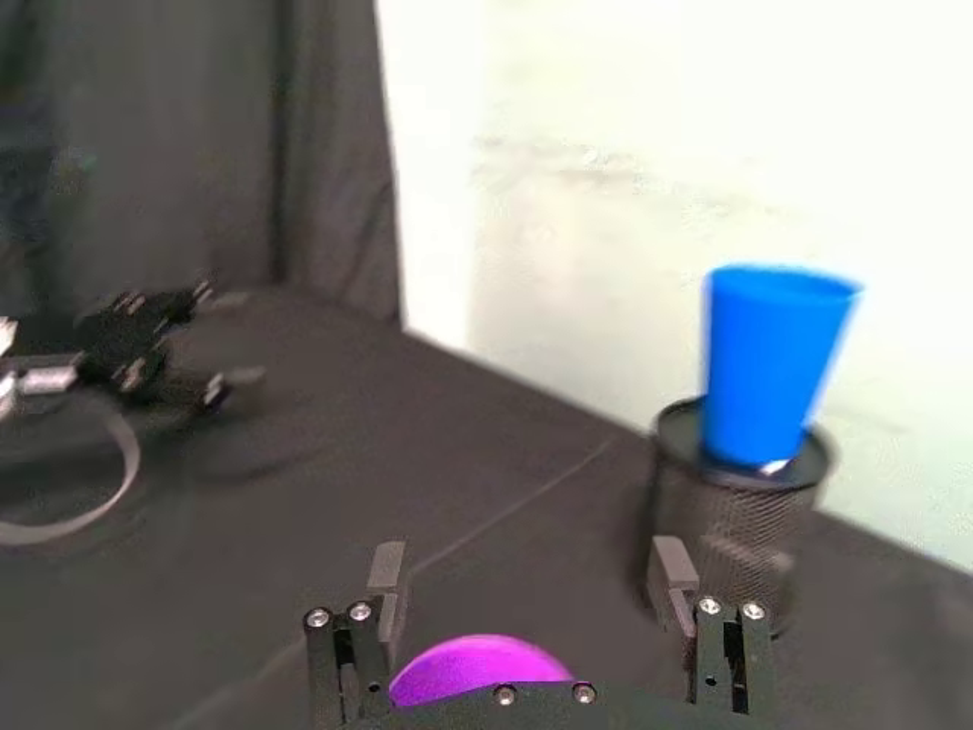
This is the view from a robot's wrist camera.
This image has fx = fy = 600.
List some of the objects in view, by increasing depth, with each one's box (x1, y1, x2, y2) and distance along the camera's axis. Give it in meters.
- blue plastic cup: [704, 265, 860, 467]; 0.245 m
- black mesh container: [648, 400, 832, 633]; 0.270 m
- black curtain: [0, 0, 398, 321]; 0.712 m

